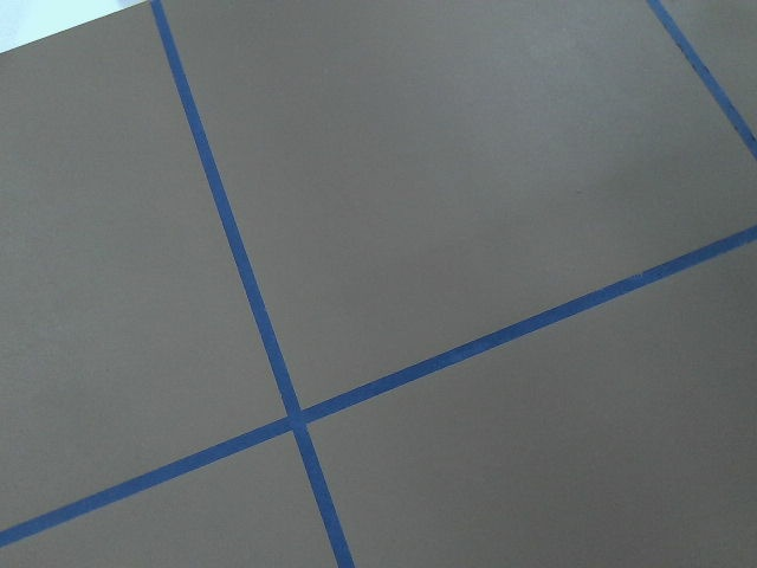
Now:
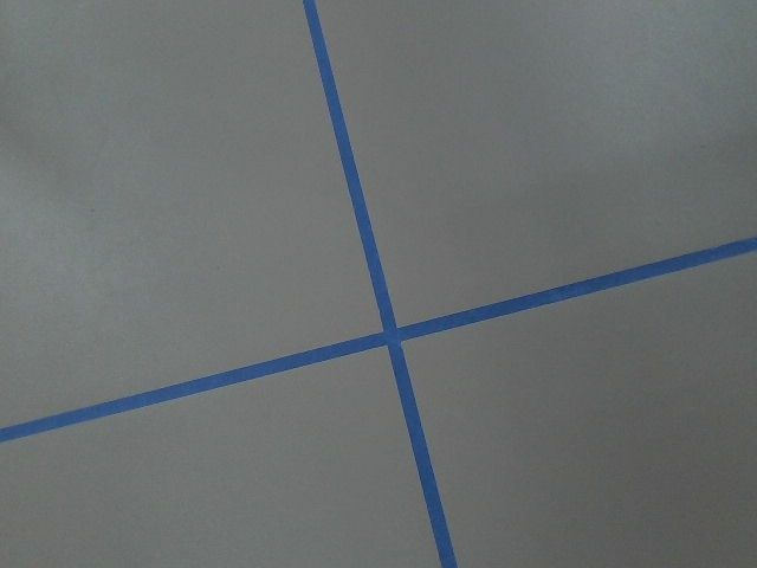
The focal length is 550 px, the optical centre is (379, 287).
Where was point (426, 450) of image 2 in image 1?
[343, 537]
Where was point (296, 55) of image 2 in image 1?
[174, 141]
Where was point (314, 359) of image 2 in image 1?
[217, 455]
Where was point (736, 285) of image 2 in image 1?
[626, 324]
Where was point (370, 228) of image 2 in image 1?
[264, 310]
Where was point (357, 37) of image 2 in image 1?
[235, 118]
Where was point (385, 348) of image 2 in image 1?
[290, 434]
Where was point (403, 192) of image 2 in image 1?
[295, 268]
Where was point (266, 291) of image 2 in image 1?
[161, 389]
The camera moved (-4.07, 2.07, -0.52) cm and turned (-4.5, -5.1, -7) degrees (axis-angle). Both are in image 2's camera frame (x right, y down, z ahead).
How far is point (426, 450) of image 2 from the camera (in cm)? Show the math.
Same point in image 1: (343, 537)
Lens distortion: small
Corrected for the turn = (343, 537) rotated by (4.5, 5.1, 7) degrees = (366, 483)
Parallax in x = 366 − 426 = -60 px
Pixels from centre = 366 − 379 = -13 px
Depth = (focal length × move right − pixels from centre × move ahead) / parallax = (550 × (-4.07) − (-13) × (-0.52)) / (-60) = (-2238.5 − 6.76) / (-60) = -2245.26 / (-60) = 37.4 cm
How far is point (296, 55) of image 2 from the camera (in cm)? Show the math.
Same point in image 1: (174, 141)
Lens distortion: small
Corrected for the turn = (174, 141) rotated by (4.5, 5.1, 7) degrees = (245, 77)
Parallax in x = 245 − 296 = -51 px
Pixels from centre = 245 − 379 = -134 px
Depth = (focal length × move right − pixels from centre × move ahead) / parallax = (550 × (-4.07) − (-134) × (-0.52)) / (-51) = (-2238.5 − 69.68) / (-51) = -2308.18 / (-51) = 45.3 cm
